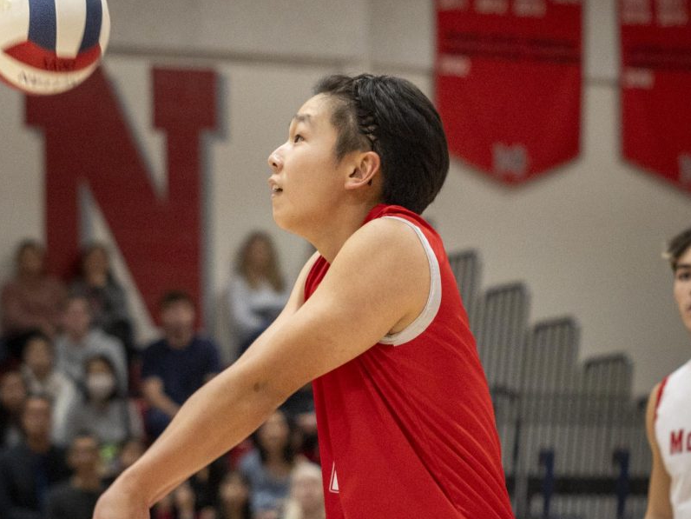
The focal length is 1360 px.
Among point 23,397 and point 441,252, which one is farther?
point 23,397

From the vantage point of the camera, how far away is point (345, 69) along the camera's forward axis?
13473 millimetres

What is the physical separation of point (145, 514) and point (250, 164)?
11055 mm

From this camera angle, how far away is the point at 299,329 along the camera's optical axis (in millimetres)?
2500

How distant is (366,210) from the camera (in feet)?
9.22

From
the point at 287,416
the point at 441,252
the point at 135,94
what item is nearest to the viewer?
the point at 441,252

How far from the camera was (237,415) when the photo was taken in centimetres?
242

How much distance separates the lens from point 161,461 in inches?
93.2

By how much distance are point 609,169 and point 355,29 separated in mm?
3098

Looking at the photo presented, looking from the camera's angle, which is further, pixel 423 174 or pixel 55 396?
pixel 55 396

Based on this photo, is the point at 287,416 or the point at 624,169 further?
the point at 624,169

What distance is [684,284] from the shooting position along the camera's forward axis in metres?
4.22

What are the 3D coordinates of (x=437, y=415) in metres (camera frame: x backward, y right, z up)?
(-2.61, 0.18, -0.30)

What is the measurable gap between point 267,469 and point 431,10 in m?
5.78

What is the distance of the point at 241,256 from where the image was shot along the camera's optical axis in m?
12.9

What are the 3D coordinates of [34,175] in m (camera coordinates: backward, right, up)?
(-12.79, -2.90, 0.79)

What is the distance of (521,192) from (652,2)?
254 centimetres

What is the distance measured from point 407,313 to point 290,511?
21.1ft

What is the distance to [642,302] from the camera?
14249mm

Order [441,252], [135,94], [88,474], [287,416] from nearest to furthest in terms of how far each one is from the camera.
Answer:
[441,252] < [88,474] < [287,416] < [135,94]

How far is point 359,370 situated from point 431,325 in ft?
0.54

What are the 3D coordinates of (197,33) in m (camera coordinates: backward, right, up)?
(-13.22, -1.43, 2.18)

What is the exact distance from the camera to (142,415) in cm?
1124
